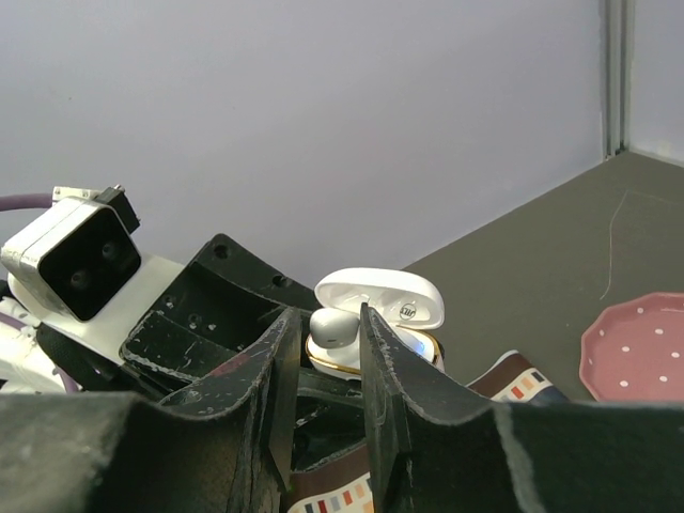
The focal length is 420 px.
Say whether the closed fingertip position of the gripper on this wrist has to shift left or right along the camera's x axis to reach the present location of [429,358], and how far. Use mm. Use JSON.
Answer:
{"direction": "right", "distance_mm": 35}

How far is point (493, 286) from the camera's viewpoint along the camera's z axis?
589 millimetres

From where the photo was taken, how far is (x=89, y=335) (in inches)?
7.25

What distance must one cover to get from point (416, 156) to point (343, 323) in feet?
1.807

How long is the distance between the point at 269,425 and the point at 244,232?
576mm

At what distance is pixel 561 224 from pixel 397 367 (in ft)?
2.087

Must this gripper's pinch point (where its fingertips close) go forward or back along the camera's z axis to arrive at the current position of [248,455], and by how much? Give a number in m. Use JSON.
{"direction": "back", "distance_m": 0.088}

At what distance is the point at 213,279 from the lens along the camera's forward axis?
203mm

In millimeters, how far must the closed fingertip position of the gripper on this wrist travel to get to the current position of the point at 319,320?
9

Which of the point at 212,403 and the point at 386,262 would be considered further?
the point at 386,262

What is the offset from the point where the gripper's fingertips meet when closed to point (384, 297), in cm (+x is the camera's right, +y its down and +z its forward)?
(2.0, -0.6, 1.2)

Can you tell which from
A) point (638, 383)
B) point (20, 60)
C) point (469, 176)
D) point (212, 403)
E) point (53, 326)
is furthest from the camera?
point (469, 176)

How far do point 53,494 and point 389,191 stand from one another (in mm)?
663

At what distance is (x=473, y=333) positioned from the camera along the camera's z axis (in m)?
0.536

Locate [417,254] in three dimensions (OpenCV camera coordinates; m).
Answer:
(0.134, -0.009, 0.745)

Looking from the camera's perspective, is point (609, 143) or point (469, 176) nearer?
point (469, 176)

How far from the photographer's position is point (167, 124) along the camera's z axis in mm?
536

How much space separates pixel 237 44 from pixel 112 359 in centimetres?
45.8

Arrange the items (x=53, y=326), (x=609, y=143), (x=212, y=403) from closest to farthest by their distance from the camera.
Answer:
1. (x=212, y=403)
2. (x=53, y=326)
3. (x=609, y=143)

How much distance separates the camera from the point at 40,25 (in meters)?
0.453

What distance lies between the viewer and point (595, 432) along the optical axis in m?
0.033

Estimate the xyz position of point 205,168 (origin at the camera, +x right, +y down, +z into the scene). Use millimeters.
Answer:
(-187, -126, 576)

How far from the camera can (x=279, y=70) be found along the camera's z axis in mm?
546

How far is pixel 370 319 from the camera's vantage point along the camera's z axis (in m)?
0.129

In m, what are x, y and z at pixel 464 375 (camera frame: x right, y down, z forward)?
(0.146, 0.137, 0.496)

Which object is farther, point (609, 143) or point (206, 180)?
point (609, 143)

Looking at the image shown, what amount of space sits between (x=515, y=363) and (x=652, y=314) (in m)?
0.158
